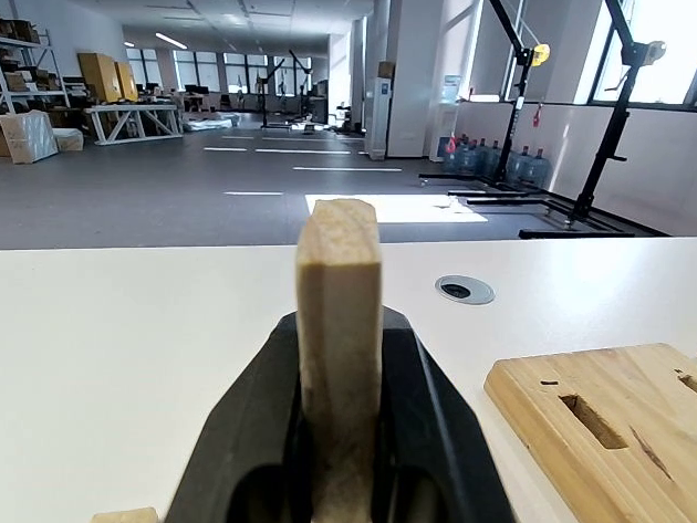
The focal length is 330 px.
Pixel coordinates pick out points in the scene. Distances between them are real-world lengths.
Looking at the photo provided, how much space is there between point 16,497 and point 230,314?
0.170m

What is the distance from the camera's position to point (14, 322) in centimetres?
27.6

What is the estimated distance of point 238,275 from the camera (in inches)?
14.27

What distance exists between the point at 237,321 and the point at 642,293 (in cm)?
41.9

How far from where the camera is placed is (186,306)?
30.6 centimetres

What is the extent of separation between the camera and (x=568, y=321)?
1.007 feet

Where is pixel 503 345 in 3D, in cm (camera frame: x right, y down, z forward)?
(12.7, 6.9, 27.0)

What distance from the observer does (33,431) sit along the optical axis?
186mm

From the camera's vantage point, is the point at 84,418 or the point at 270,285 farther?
the point at 270,285

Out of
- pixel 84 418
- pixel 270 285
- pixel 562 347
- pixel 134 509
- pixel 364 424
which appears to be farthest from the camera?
pixel 270 285

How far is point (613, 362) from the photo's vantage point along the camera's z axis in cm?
21.6

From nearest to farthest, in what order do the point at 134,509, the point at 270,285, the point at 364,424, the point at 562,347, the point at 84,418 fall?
1. the point at 364,424
2. the point at 134,509
3. the point at 84,418
4. the point at 562,347
5. the point at 270,285

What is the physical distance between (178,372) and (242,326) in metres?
0.062

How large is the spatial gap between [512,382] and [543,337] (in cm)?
10.9

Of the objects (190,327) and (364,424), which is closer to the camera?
(364,424)

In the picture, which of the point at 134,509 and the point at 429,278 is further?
the point at 429,278

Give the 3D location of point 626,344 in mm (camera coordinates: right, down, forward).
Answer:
(234, 70, 278)

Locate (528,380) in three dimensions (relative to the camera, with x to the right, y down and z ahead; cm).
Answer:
(10.8, 7.2, 19.8)

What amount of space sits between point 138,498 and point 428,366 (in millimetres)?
175

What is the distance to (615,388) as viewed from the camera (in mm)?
194

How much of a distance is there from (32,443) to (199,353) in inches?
3.99

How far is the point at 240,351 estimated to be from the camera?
25.4 cm

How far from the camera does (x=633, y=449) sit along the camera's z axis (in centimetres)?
15.7
